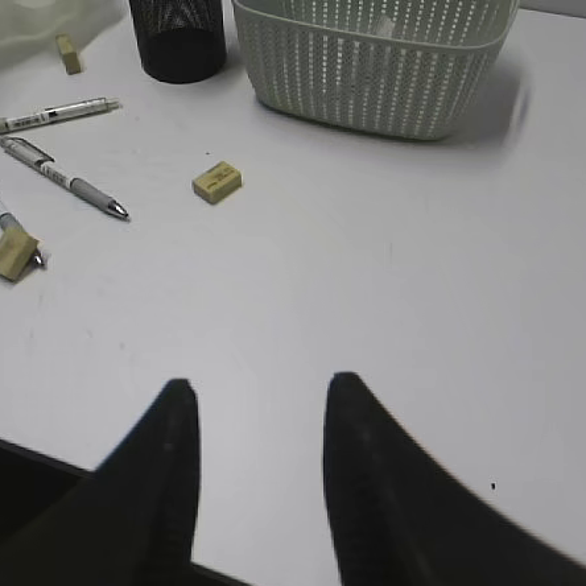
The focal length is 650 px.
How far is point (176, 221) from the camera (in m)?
0.462
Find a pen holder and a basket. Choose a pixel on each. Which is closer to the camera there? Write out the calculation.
Pen holder: at (180, 33), depth ≈ 53.5 cm
Basket: at (372, 61), depth ≈ 45.3 cm
Comparison: 45.3 < 53.5
Closer: basket
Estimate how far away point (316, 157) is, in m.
0.501
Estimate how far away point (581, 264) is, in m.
0.426
